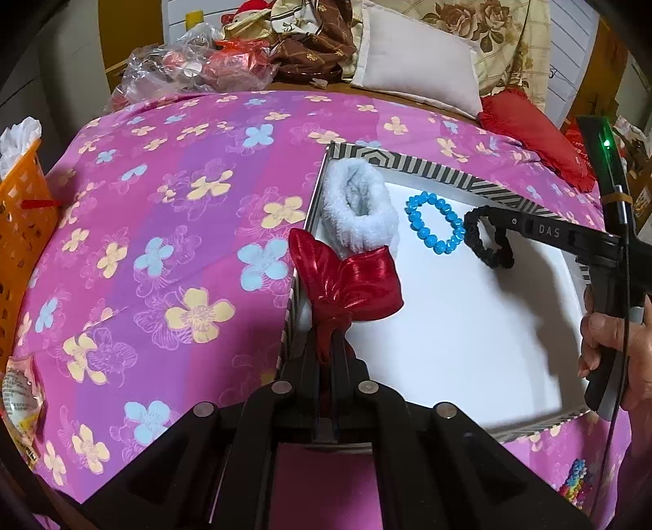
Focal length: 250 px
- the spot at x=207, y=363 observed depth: 0.135 meters
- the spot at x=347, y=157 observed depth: 0.214 meters
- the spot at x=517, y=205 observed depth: 0.216 meters
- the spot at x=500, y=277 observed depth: 0.189 meters
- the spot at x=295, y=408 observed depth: 0.072 meters
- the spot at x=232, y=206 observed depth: 0.205 meters
